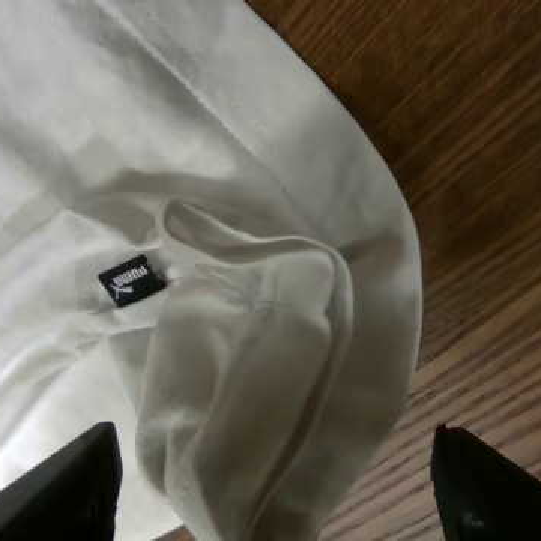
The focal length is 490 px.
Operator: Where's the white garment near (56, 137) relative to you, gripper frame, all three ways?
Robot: You'd move 0.073 m to the left, 0.045 m up and 0.083 m forward.
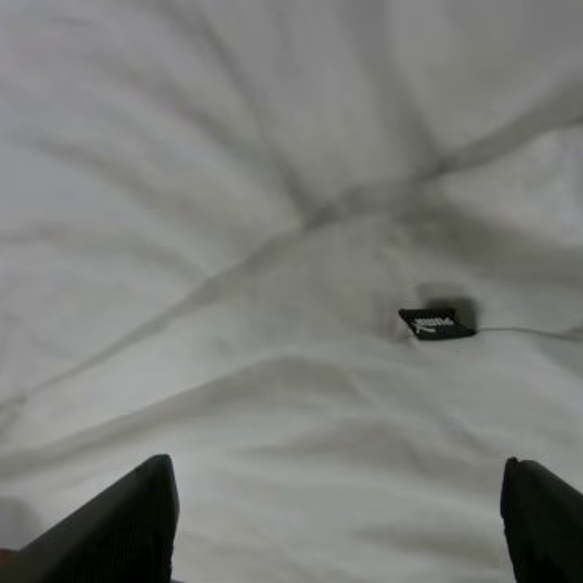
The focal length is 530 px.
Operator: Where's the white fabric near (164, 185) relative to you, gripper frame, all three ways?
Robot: You'd move 0.069 m to the left, 0.026 m up and 0.118 m forward.
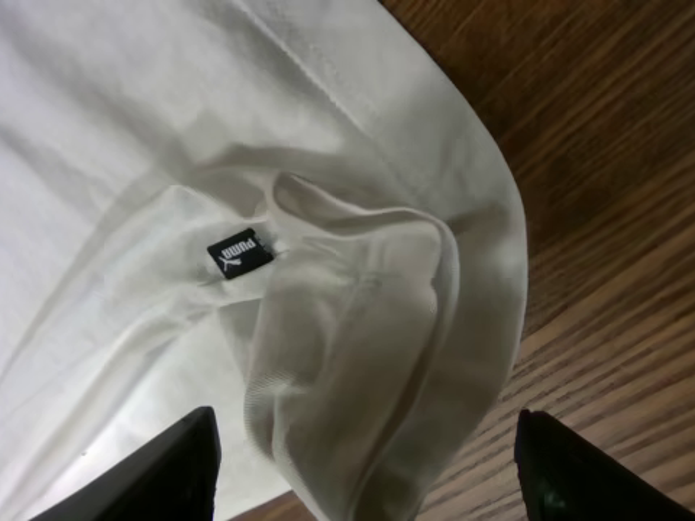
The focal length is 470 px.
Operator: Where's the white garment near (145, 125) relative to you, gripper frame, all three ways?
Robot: You'd move 0.077 m to the left, 0.047 m up and 0.086 m forward.
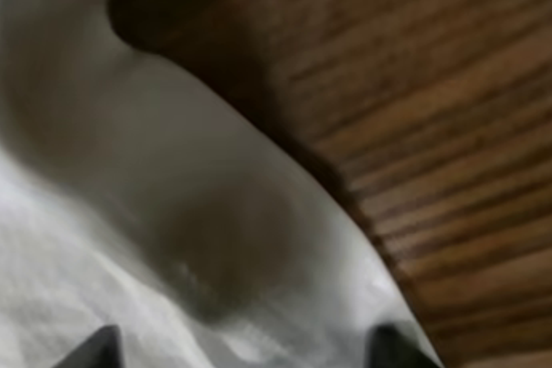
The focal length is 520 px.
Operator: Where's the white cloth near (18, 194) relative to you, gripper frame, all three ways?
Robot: You'd move 0.046 m to the left, 0.024 m up and 0.017 m forward.
